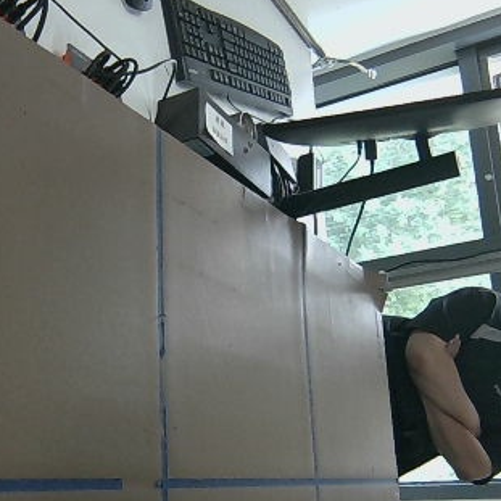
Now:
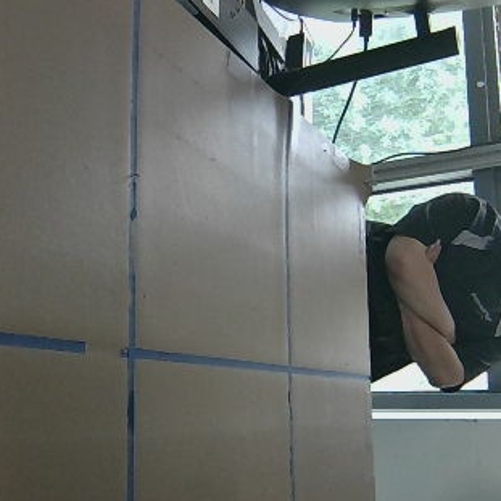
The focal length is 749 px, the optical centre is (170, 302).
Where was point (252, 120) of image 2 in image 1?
[268, 247]
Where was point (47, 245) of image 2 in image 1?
[85, 392]
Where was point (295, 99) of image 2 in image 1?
[309, 219]
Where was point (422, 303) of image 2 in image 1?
[445, 398]
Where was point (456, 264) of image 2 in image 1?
[477, 358]
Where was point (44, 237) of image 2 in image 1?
[82, 385]
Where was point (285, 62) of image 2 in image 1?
[297, 181]
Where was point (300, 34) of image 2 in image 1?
[310, 154]
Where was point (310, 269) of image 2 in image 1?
[331, 381]
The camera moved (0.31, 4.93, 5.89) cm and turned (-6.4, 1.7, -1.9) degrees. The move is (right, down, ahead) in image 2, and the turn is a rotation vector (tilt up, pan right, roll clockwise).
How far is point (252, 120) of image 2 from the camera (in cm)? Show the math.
Match in image 1: (268, 247)
Lens distortion: small
Corrected for the turn = (268, 247) rotated by (6.4, -1.7, 1.9) degrees = (250, 165)
Shift in y = 165 - 120 = 45 px
Pixels from centre = 165 - 302 = -137 px
Depth = (focal length × move down - pixels from centre × move ahead) / shift = (749 × 4.93 - (-137) × 5.89) / 45 = (3692.57 - (-806.93)) / 45 = 4499.5 / 45 = 100.0 cm
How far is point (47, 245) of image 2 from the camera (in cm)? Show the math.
Match in image 1: (85, 392)
Lens distortion: small
Corrected for the turn = (85, 392) rotated by (6.4, -1.7, 1.9) degrees = (62, 305)
Shift in y = 305 - 245 = 60 px
Pixels from centre = 305 - 302 = 3 px
Depth = (focal length × move down - pixels from centre × move ahead) / shift = (749 × 4.93 - 3 × 5.89) / 60 = (3692.57 - 17.67) / 60 = 3674.9 / 60 = 61.2 cm
